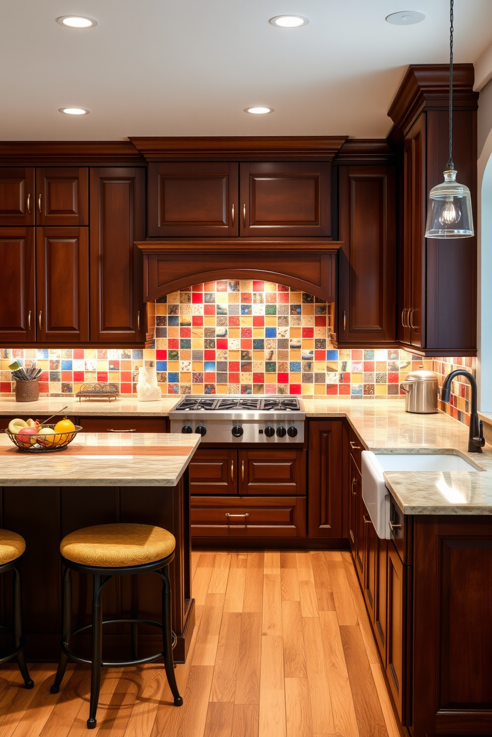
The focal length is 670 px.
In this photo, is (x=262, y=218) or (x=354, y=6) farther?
(x=262, y=218)

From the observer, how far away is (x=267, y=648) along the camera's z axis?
3.07m

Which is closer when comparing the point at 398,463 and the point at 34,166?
the point at 398,463

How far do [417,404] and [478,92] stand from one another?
1.82 m

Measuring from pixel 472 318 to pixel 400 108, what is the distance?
1210 millimetres

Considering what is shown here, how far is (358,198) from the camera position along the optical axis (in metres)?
4.49

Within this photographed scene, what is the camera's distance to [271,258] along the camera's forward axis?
4.43 m

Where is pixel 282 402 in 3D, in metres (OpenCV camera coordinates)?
(0.25, 0.23, 4.59)

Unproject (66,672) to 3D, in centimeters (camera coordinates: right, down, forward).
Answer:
(-76, 129, 284)

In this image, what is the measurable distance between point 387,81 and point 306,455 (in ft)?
7.34

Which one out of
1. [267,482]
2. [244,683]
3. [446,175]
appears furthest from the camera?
[267,482]

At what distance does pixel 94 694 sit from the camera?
8.00ft

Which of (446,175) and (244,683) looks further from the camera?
(244,683)

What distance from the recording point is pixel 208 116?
389cm

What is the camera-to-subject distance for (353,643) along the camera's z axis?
312cm

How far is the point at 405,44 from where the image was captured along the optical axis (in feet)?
9.49

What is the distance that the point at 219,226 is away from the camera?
4.46m

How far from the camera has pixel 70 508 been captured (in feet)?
9.31

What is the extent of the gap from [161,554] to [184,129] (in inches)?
108

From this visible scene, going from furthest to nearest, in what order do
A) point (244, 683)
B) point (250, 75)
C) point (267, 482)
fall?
point (267, 482) → point (250, 75) → point (244, 683)

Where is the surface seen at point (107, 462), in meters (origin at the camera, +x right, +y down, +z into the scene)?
(-0.55, 0.37, 2.67)

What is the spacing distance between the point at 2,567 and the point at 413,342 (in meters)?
2.41

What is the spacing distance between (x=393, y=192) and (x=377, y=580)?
263 centimetres
